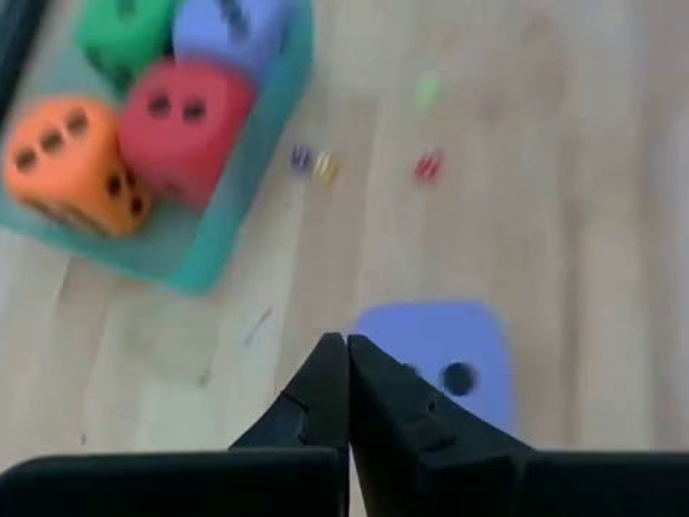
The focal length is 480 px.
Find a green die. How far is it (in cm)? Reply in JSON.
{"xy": [123, 31], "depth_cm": 32.6}
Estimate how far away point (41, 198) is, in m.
0.307
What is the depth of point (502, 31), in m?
0.369
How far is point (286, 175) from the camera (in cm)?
36.6
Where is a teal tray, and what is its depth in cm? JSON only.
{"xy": [185, 261], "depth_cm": 29.4}
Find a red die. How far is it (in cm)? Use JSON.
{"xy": [191, 100], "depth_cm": 29.6}
